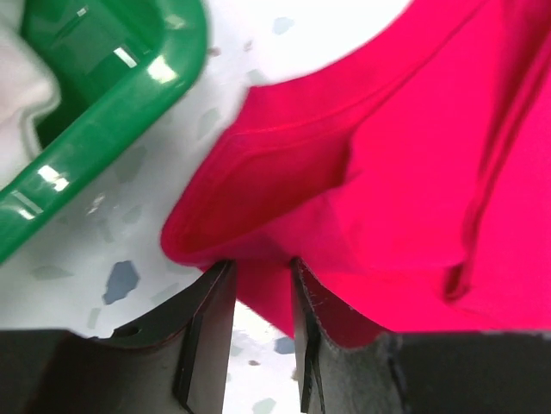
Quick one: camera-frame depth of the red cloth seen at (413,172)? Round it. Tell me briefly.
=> Close to 16 cm.
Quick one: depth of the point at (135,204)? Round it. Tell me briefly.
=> Close to 14 cm.
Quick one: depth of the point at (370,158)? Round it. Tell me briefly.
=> Close to 16 cm.
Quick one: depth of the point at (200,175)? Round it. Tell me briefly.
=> Close to 14 cm.
